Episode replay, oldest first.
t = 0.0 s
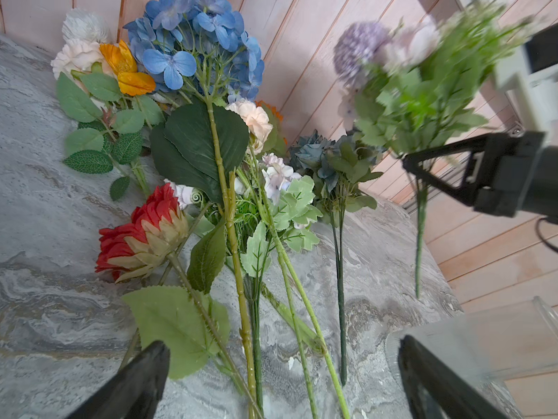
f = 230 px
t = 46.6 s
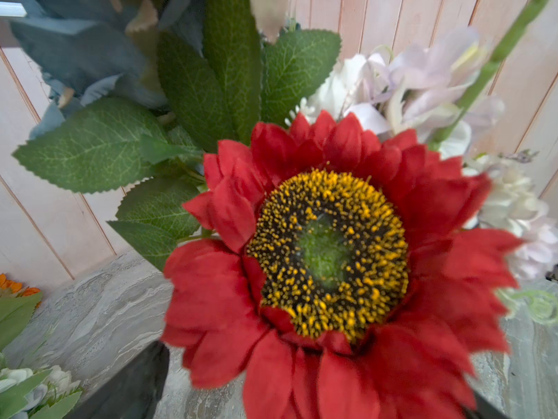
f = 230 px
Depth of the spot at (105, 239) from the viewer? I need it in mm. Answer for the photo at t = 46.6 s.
482mm.
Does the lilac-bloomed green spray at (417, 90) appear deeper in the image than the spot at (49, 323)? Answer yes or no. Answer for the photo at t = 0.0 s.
Yes.
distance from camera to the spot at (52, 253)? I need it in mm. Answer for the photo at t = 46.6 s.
419mm from the camera.
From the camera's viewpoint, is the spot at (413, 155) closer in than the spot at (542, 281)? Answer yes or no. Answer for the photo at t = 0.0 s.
Yes.
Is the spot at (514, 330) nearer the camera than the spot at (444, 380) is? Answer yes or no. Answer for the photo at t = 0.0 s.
No.
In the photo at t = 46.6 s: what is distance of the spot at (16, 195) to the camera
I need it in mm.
The camera is 367mm from the spot at (16, 195).
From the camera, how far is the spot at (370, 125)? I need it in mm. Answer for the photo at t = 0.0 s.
Around 253mm.
